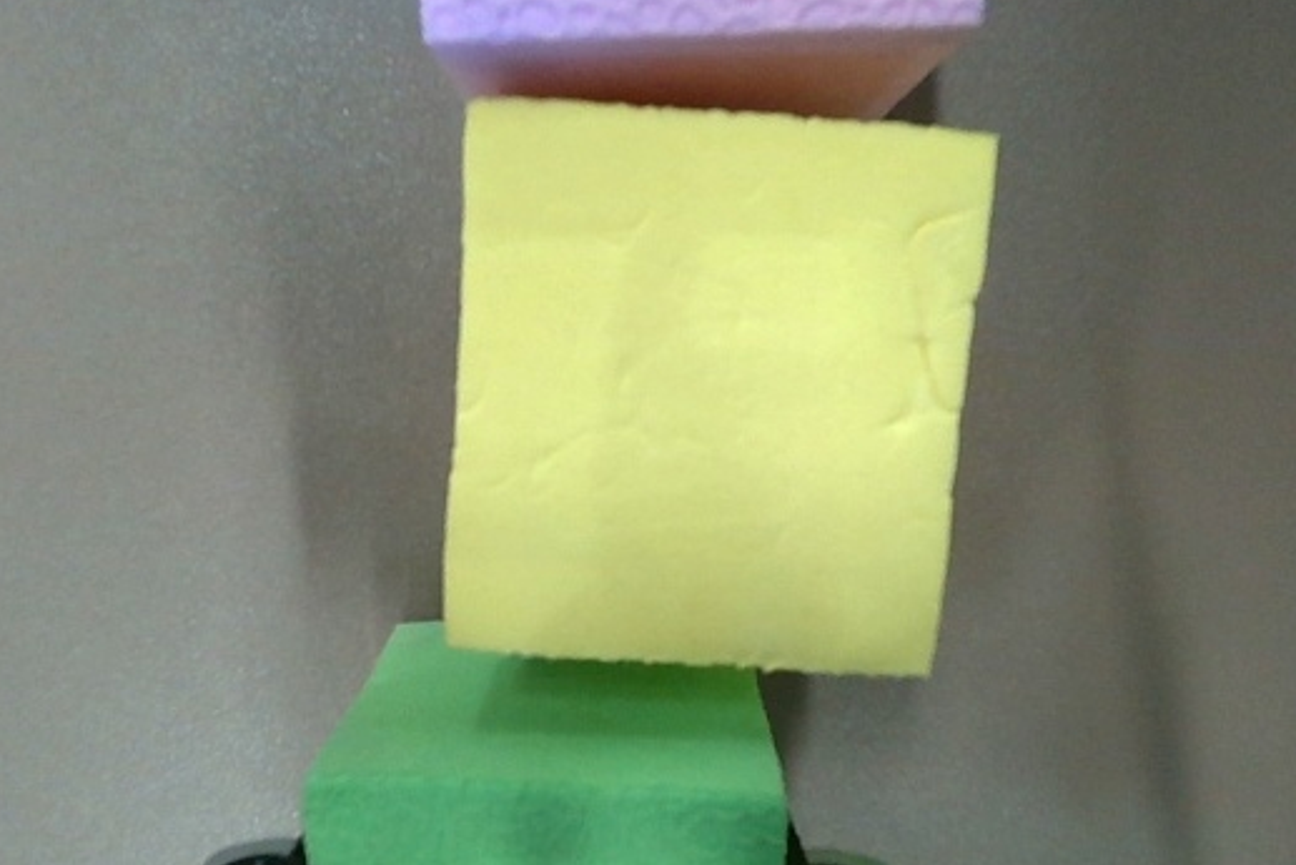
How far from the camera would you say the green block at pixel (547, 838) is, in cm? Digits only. 11.2
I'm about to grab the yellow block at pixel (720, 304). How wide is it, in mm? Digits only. 57
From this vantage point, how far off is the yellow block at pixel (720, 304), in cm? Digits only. 10.8
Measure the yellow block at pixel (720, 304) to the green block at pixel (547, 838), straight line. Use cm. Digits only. 6.4
